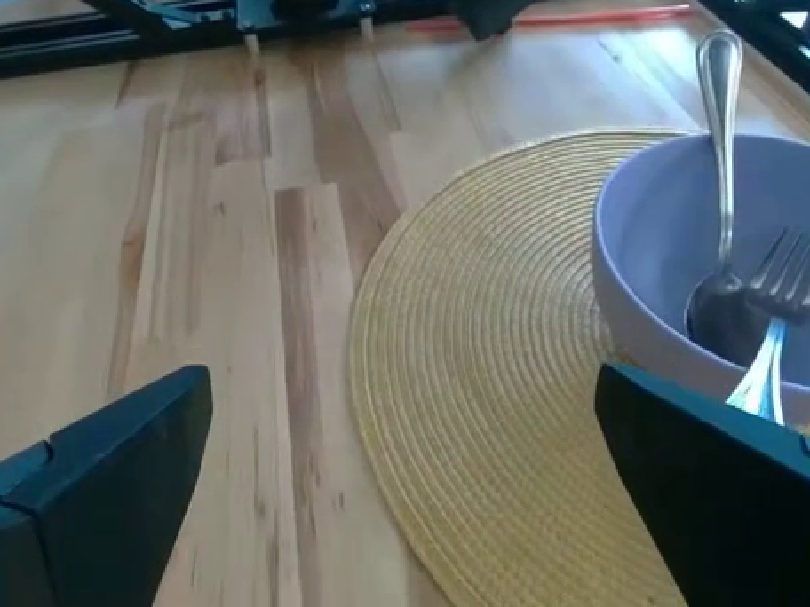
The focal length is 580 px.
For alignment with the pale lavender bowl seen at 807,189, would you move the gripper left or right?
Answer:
Right.
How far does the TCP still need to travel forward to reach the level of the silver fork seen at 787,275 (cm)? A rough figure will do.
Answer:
16 cm.
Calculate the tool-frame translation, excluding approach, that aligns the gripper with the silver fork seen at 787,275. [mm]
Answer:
191 mm to the right, 32 mm down.
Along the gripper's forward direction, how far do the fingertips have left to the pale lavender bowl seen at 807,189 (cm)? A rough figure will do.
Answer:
18 cm.
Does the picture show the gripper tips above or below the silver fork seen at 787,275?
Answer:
Below.
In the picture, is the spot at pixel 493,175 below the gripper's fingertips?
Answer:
No.
